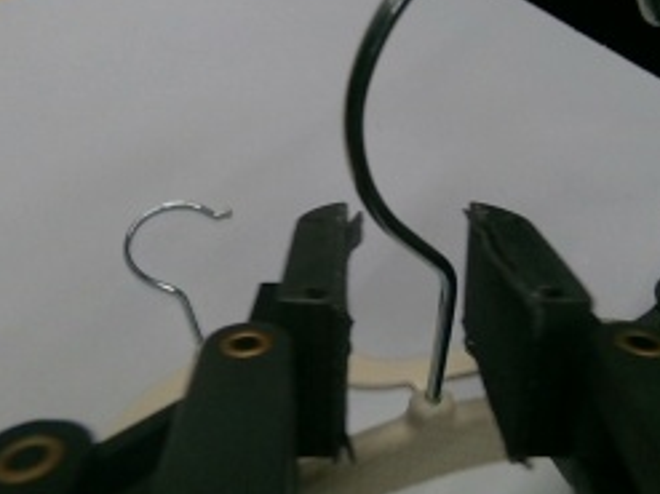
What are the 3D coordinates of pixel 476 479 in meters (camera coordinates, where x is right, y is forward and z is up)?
(0.057, 0.227, -0.090)

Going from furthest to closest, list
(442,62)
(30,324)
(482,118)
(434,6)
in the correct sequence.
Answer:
(434,6) → (442,62) → (482,118) → (30,324)

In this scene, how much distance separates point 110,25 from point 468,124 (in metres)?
0.227

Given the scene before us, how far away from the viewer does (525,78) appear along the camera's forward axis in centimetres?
38.7

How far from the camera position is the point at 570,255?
0.986 feet

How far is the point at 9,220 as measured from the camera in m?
0.262

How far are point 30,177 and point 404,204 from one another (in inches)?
7.23

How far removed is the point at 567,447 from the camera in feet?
0.265

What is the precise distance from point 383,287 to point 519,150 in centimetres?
13.7

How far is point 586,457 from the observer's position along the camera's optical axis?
74 millimetres

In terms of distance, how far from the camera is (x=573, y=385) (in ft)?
0.253

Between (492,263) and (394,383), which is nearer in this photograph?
(492,263)

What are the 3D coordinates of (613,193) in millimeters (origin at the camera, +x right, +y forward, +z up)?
(166, 332, 31)

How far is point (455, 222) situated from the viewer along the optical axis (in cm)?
30.2

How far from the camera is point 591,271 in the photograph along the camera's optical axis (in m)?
0.296

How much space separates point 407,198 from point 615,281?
4.54 inches

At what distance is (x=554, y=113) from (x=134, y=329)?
0.286 metres

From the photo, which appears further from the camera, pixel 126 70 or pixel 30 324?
pixel 126 70

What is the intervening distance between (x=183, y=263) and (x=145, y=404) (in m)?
0.066

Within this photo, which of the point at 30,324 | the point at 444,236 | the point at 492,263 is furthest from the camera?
the point at 444,236

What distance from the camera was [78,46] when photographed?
13.20 inches

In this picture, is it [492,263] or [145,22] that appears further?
[145,22]

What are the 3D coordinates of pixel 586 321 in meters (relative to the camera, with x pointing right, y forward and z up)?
(0.034, 0.075, -0.010)
